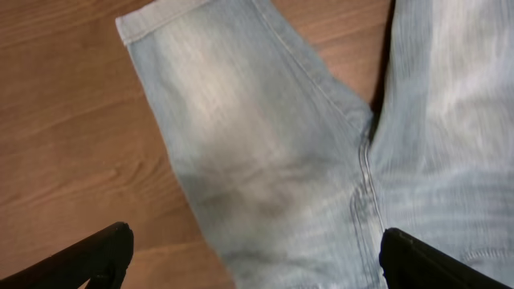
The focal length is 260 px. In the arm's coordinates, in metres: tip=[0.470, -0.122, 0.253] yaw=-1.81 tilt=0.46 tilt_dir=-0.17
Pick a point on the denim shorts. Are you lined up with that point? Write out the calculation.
Denim shorts: at (302, 177)
Spot straight below the gripper: (264, 170)
Gap right in the picture ≈ 0.052 m
Gap up in the picture ≈ -0.009 m
Picture right, in the arm's axes = (cos(yaw), sin(yaw)) = (cos(-1.81), sin(-1.81)) = (-0.237, -0.972)
Picture up, in the arm's axes = (-sin(yaw), cos(yaw)) = (0.972, -0.237)
Move = gap right * picture right + gap up * picture up = 0.052 * (-0.237, -0.972) + (-0.009) * (0.972, -0.237) = (-0.021, -0.048) m
Goal = tip + move = (0.470, -0.122) + (-0.021, -0.048) = (0.449, -0.170) m
Distance to move = sqrt((-0.021)^2 + (-0.048)^2) = 0.052 m
Lined up (within 0.02 m)? 0.052 >= 0.02, so no
